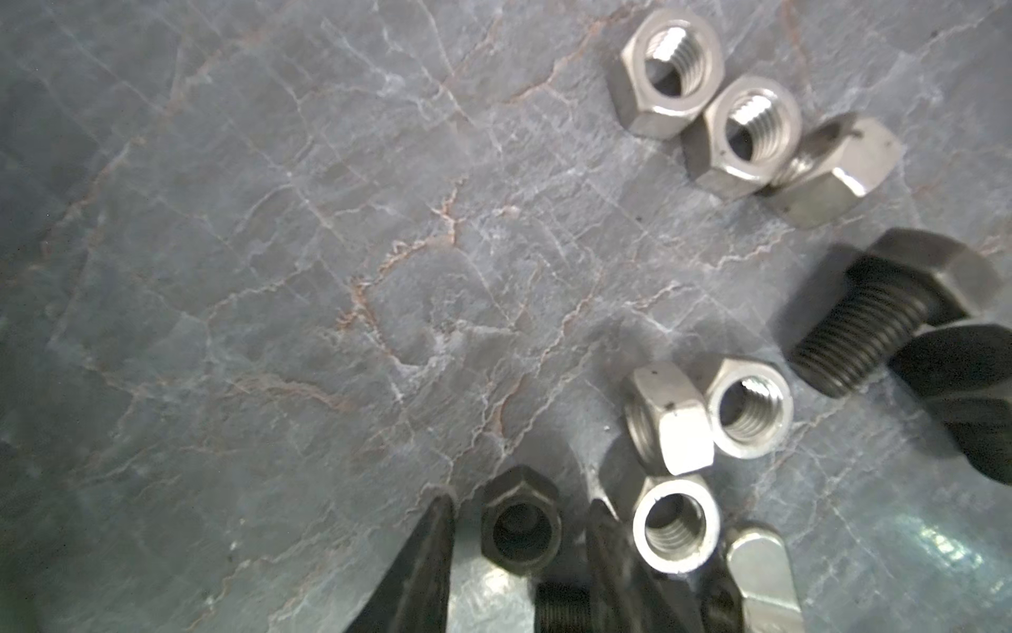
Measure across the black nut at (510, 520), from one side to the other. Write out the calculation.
Real span ≈ 2.0 cm
Edges: (481, 520), (561, 520)
Span in the image = 561 − 481 = 80 px
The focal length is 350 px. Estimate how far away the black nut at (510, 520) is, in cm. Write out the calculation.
Distance = focal length × real span ÷ span in the image = 350 × 2.0 ÷ 80 = 8.8 cm
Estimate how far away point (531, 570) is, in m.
0.087
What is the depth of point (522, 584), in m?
0.097
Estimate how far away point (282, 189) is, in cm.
8.8
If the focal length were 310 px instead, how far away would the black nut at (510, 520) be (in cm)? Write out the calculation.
Distance = focal length × real span ÷ span in the image = 310 × 2.0 ÷ 80 = 7.8 cm
